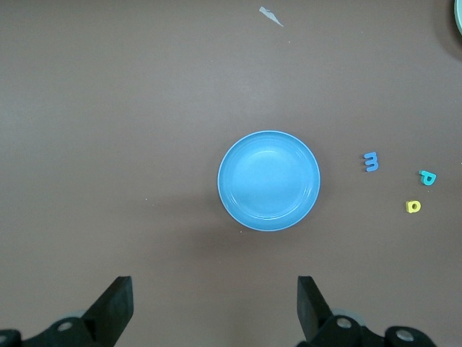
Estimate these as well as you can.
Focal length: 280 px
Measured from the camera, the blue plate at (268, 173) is 557 mm away.
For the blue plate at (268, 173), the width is 196 mm.
